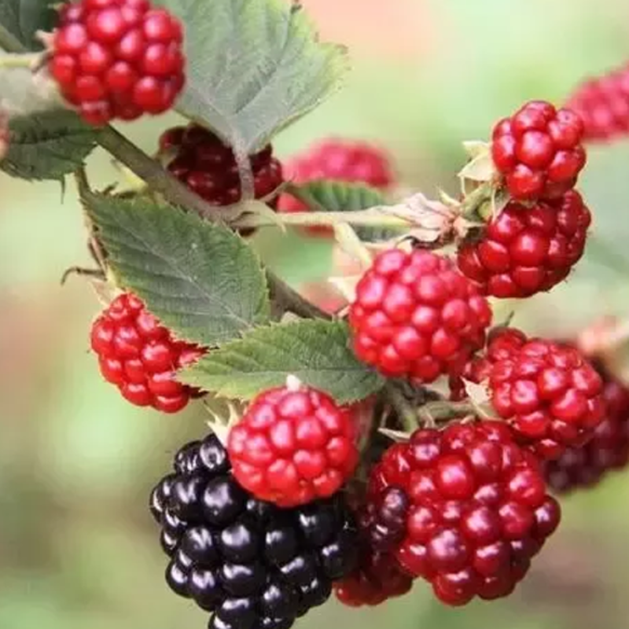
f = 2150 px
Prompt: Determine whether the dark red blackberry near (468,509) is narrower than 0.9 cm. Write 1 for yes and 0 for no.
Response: 0

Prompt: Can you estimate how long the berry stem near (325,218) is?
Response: 2.0 cm end to end.

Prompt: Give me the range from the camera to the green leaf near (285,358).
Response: Estimated at 24.4 cm.

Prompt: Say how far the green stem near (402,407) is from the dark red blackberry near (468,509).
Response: Close to 1.5 cm.

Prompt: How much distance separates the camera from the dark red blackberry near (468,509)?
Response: Roughly 24.5 cm from the viewpoint.

